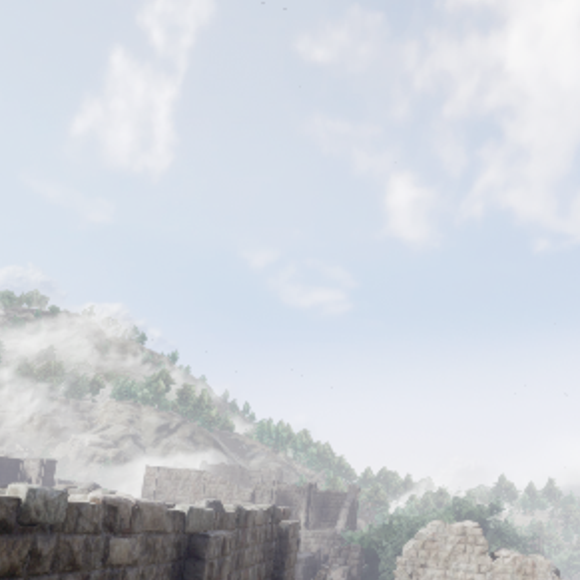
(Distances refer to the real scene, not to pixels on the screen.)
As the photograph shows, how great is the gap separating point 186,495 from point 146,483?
4260 mm

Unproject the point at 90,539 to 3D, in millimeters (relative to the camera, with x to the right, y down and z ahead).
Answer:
(-2302, 3017, 7546)

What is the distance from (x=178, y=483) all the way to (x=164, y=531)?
57.3 meters

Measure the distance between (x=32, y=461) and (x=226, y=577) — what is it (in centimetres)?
6633

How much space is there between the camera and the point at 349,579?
2711 cm

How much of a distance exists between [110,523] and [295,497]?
65260 millimetres

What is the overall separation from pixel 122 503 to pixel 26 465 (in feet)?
230

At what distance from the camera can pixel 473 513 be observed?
56.6 meters

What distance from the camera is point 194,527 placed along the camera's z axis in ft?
33.2

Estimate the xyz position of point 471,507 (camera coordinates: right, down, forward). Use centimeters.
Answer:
(1717, 2092, 5689)

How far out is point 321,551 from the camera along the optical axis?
5832 centimetres

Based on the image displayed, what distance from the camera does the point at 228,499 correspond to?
62.0 metres

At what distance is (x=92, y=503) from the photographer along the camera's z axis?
7699mm

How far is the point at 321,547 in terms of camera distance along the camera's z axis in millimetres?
58443

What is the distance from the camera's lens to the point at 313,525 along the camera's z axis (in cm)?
6817

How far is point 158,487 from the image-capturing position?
6386 centimetres

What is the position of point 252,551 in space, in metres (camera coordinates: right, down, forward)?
(-0.75, 5.73, 13.36)
